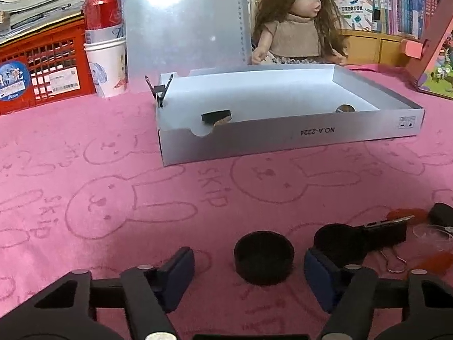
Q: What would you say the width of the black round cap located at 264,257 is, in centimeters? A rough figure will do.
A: Looks like 3cm.
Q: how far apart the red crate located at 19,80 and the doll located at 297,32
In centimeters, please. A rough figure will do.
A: The distance is about 54cm.
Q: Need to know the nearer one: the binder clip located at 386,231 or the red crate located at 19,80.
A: The binder clip is nearer the lens.
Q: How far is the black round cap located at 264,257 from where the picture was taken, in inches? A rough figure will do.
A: Estimated at 6in.
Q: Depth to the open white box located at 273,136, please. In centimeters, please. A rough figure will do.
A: I'd say 27cm.
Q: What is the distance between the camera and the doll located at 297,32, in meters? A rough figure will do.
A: Estimated at 0.50m.
